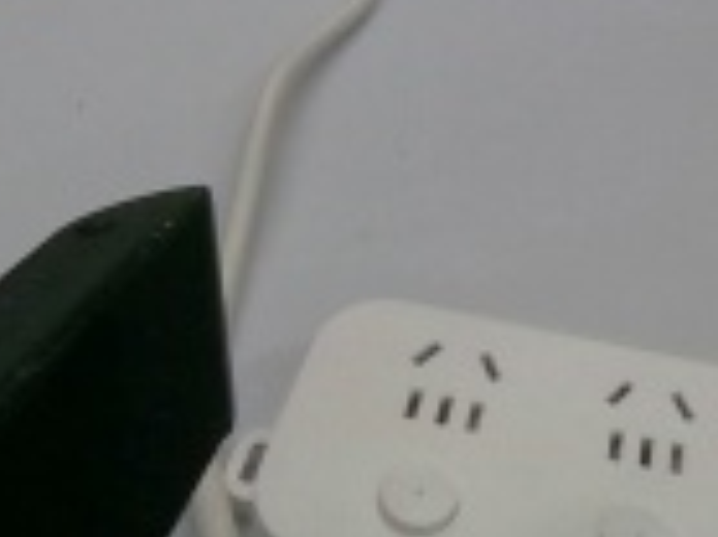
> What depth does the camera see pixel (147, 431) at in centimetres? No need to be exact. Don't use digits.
Nine centimetres
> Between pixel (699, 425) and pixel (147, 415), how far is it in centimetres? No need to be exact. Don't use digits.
Seventeen centimetres
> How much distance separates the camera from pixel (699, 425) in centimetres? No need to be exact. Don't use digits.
Twenty-three centimetres
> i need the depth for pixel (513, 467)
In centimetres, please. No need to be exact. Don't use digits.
Twenty-two centimetres
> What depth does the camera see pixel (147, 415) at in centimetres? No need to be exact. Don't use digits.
Nine centimetres
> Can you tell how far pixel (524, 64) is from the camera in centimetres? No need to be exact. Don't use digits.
Thirty-eight centimetres
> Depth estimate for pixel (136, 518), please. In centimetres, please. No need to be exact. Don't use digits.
Nine centimetres
